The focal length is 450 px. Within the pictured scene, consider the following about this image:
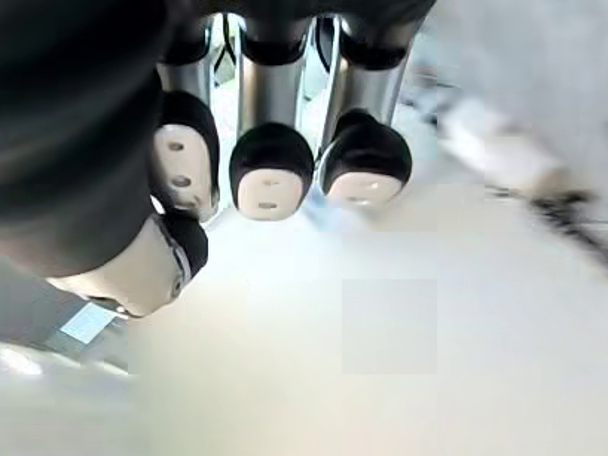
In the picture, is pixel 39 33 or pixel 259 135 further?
pixel 259 135

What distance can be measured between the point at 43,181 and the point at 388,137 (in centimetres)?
8.4

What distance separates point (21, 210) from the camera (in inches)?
2.35

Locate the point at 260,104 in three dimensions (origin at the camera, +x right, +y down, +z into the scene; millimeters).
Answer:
(-12, -32, 121)

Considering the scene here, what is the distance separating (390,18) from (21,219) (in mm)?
70

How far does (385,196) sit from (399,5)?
0.159 ft

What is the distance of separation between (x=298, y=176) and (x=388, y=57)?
0.034 metres

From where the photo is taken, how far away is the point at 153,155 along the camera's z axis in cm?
11.1

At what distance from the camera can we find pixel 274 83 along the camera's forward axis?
118 millimetres

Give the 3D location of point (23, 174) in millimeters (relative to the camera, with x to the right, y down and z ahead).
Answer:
(-38, -7, 56)

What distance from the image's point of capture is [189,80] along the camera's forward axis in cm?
11.3

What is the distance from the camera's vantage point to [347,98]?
12.1 cm

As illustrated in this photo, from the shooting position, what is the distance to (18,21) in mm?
45

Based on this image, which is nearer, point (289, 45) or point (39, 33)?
point (39, 33)

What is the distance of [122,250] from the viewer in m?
0.085

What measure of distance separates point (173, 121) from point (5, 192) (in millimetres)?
54

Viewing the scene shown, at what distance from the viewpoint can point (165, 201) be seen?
121mm

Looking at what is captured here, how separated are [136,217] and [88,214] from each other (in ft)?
0.045

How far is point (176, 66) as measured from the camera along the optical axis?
110 mm

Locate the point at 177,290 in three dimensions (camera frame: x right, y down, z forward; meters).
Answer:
(-0.034, 0.017, 0.117)
